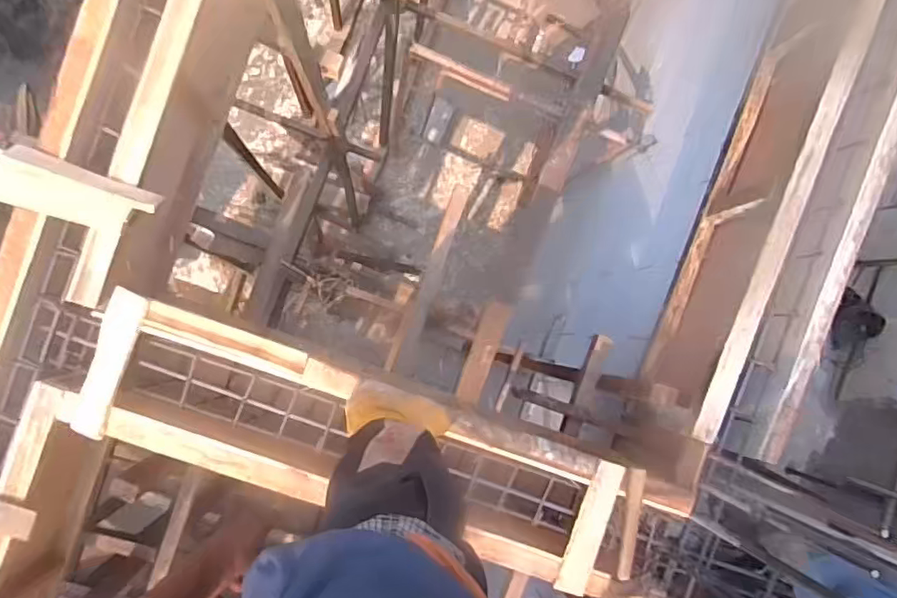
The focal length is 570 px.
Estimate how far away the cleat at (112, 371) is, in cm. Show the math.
Edges: (132, 291), (80, 434)
True span ≈ 35.0 cm
Apparent span = √((132 - 80)² + (434 - 291)²) = 152 px
Depth = focal length × true span / apparent span = 570 × 35.0 / 152 = 131.2 cm
